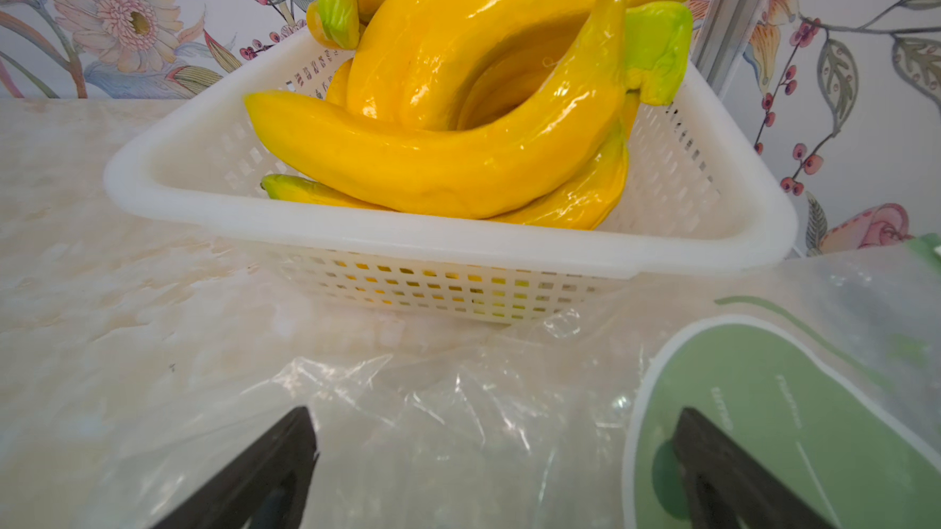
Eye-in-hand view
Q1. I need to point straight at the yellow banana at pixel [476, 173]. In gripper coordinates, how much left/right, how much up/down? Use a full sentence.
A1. The sideways and vertical offset from the gripper's axis to the yellow banana at pixel [476, 173] is 0.4 inches to the left and 1.7 inches up.

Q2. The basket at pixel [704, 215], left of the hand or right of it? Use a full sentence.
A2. For alignment with the basket at pixel [704, 215], the direction of travel is right.

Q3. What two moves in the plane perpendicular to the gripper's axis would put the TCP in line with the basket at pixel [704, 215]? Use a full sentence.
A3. The sideways and vertical offset from the gripper's axis to the basket at pixel [704, 215] is 3.6 inches to the right and 0.8 inches up.

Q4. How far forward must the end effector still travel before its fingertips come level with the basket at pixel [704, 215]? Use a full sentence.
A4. The forward distance from the fingertips along the gripper's axis to the basket at pixel [704, 215] is 3.4 inches.

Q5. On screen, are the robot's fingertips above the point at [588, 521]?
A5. Yes.

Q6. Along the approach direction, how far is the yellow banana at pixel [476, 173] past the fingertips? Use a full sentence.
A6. The approach-axis offset between the TCP and the yellow banana at pixel [476, 173] is 3.0 inches.

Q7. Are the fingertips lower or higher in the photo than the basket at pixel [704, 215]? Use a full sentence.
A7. In the photo, the fingertips appear lower than the basket at pixel [704, 215].

